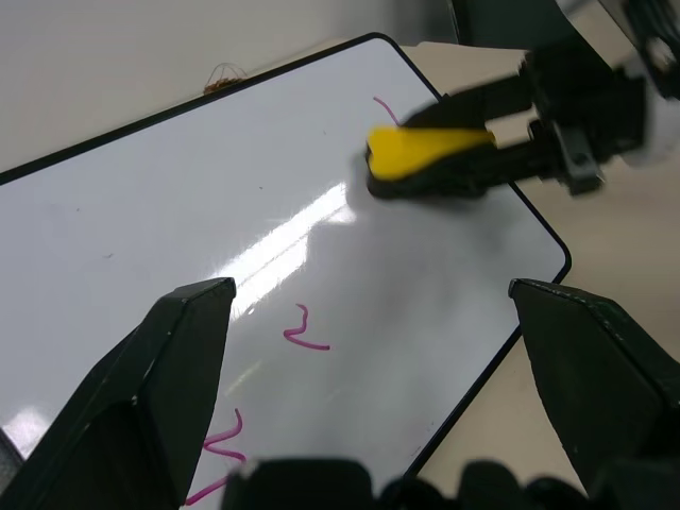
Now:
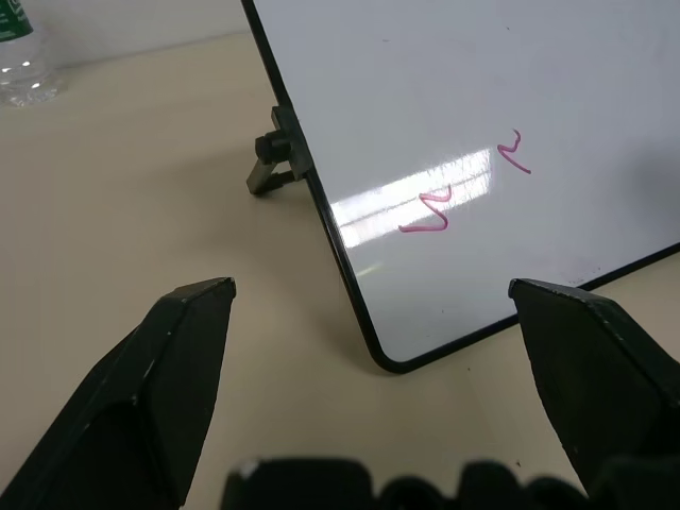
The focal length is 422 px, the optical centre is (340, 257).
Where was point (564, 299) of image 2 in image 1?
on the gripper
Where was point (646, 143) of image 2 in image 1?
[439, 266]
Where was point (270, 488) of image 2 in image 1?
on the gripper
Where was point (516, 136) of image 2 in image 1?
[303, 311]
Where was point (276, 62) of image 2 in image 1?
out of view
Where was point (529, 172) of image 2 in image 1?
[328, 348]
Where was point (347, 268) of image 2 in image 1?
out of view
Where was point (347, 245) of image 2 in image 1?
out of view
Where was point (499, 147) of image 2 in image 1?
[286, 332]
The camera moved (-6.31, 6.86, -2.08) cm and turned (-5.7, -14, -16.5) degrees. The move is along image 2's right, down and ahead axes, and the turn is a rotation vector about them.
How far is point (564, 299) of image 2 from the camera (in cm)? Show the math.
In image 1: it moves with the camera, so can't triangulate
Estimated depth ~ 8.2 cm
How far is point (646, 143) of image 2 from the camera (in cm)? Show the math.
In image 1: (439, 266)
Lens distortion: small
Without the rotation = (439, 266) rotated by (5.7, 14, 16.5) degrees = (554, 269)
Parallax in y = 269 - 143 = 126 px
Pixels from centre = 269 - 257 = 12 px
Depth = (focal length * move down - pixels from centre * move ahead) / parallax = (422 * 6.86 - 12 * (-2.08)) / 126 = (2894.92 - (-24.96)) / 126 = 2919.88 / 126 = 23.2 cm
